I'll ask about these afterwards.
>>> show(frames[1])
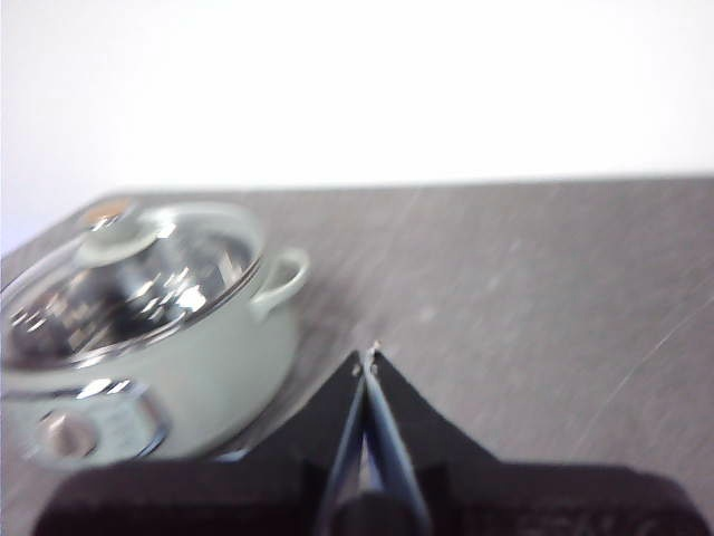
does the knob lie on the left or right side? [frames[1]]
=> left
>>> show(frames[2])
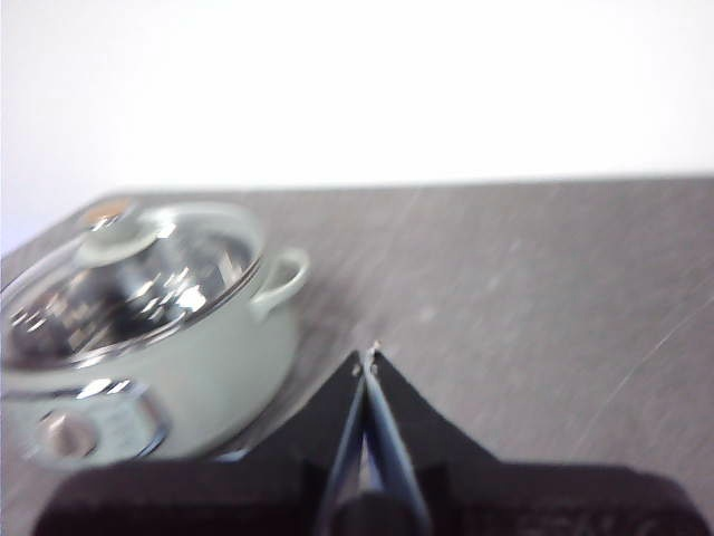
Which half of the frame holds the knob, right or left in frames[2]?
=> left
